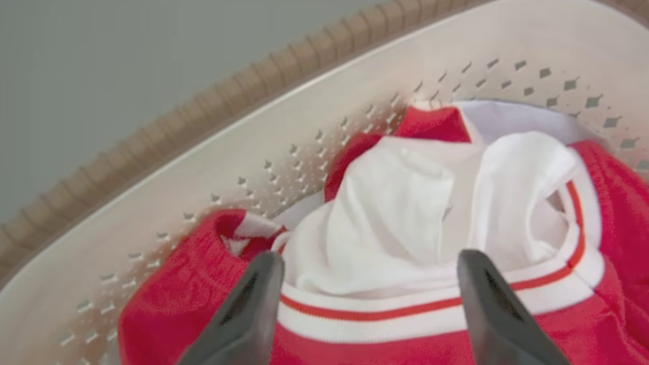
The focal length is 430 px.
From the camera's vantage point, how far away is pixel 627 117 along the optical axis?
18.0 centimetres

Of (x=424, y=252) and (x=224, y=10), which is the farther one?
(x=224, y=10)

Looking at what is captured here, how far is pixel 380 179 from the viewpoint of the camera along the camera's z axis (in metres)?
0.17

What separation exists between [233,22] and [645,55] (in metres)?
0.25

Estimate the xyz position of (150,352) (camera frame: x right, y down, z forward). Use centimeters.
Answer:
(-6.9, 6.7, 17.0)

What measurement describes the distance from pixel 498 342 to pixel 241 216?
0.482 feet

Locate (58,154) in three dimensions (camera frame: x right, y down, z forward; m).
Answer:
(-0.169, -0.017, 0.292)

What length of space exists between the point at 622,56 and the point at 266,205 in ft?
0.55

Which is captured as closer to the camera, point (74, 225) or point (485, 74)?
point (74, 225)

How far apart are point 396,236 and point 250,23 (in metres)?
0.22

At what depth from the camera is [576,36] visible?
0.574 feet

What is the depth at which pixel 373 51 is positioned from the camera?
176mm

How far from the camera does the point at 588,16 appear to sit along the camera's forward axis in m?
0.17

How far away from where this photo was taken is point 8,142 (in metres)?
0.29

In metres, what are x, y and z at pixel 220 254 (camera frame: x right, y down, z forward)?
(-0.043, 0.030, 0.181)

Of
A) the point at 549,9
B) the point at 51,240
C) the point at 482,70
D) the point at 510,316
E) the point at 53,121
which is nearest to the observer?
the point at 510,316

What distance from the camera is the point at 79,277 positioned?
0.17m

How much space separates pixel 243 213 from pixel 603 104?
0.17 metres

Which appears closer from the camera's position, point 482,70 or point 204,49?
point 482,70

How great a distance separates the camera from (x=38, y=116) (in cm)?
29.8

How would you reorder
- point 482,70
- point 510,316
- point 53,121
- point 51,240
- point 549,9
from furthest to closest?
1. point 53,121
2. point 482,70
3. point 549,9
4. point 51,240
5. point 510,316

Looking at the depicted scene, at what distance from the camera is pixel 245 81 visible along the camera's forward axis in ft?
0.51

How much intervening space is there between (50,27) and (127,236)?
213 mm
